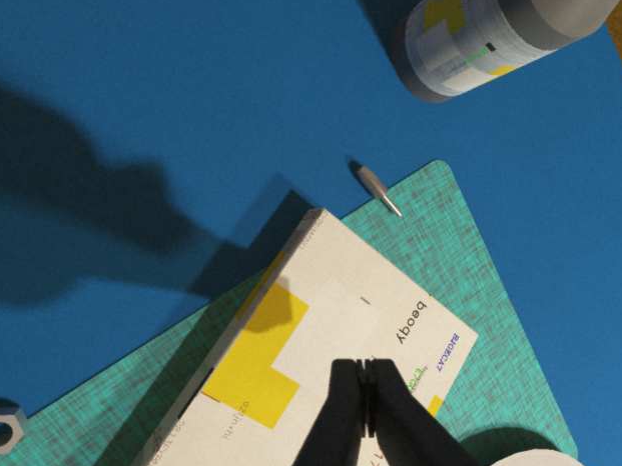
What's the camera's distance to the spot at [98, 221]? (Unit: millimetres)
190
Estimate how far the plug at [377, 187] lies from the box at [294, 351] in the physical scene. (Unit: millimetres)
104
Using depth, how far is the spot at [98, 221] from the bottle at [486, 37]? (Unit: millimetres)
204
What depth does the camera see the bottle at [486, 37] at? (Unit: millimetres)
186
